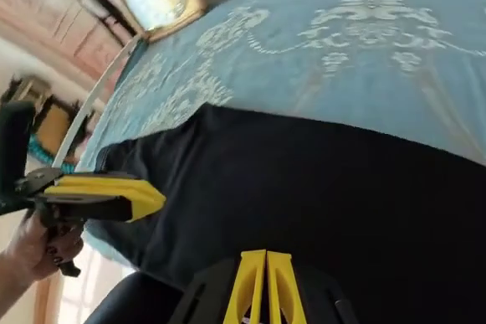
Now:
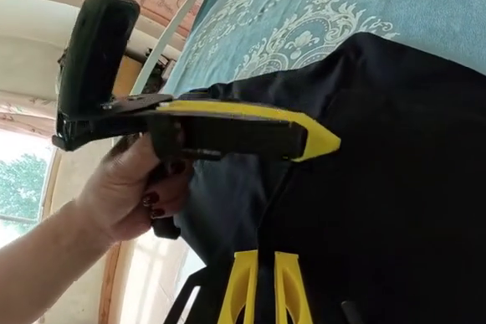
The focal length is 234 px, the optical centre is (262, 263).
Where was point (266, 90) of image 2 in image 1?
[154, 143]
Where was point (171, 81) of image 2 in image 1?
[95, 133]
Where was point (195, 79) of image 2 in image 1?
[114, 134]
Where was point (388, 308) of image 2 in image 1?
[210, 243]
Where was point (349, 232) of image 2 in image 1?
[189, 211]
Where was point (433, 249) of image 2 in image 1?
[226, 206]
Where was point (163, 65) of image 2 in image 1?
[86, 119]
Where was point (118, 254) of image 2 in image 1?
[43, 309]
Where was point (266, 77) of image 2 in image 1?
[155, 135]
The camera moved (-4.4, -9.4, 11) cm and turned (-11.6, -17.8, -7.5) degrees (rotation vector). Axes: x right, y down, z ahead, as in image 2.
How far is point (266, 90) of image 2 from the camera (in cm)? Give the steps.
Same point in image 1: (154, 143)
Lens distortion: too large to triangulate
Depth ≈ 18.7 cm
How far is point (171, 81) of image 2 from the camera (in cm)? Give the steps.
Same point in image 1: (95, 133)
Lens distortion: too large to triangulate
Depth ≈ 44.1 cm
